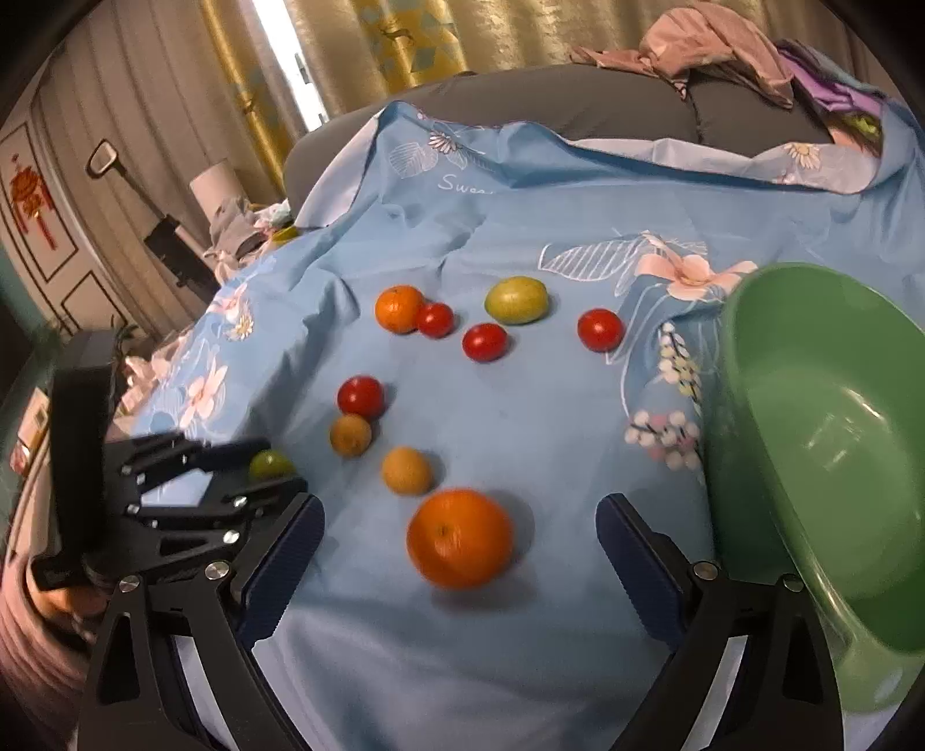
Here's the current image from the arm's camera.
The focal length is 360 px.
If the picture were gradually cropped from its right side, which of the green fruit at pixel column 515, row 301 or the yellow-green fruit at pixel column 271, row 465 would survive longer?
The yellow-green fruit

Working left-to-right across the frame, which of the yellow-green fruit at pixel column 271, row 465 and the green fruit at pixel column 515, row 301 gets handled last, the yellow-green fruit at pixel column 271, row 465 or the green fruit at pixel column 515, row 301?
The green fruit

